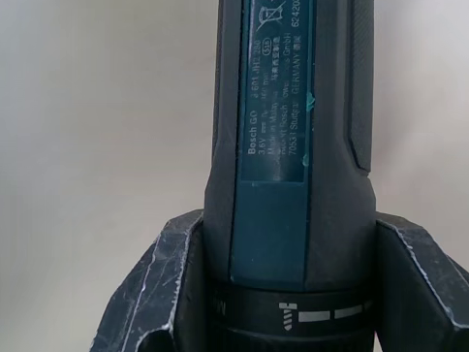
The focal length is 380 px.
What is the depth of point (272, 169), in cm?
7.1
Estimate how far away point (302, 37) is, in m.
0.07
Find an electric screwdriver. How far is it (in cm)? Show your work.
Position in the image: (291, 203)
Endpoints: (209, 176), (367, 176)
Apparent size = 367 − 209 = 158 px
Actual size ≈ 3.2 cm
Distance from the camera = focal length × actual size ÷ apparent size = 380 × 3.2 ÷ 158 = 7.7 cm
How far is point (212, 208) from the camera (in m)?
0.08
